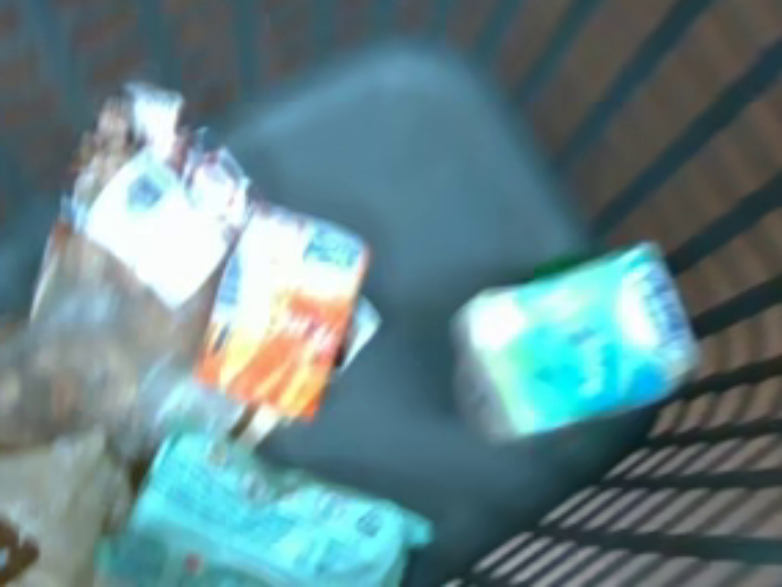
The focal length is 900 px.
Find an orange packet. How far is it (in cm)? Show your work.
Location: (296, 268)
Edges: (253, 403), (314, 220)
Span in the image = sqrt((314 - 253)^2 + (403 - 220)^2) = 193 px
Actual span ≈ 7.6 cm
Depth = focal length * actual span / span in the image = 900 * 7.6 / 193 = 35.4 cm
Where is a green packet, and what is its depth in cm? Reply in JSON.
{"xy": [260, 547], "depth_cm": 34.5}
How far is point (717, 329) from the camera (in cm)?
38.8
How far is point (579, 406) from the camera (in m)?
0.297
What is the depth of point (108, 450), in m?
0.348
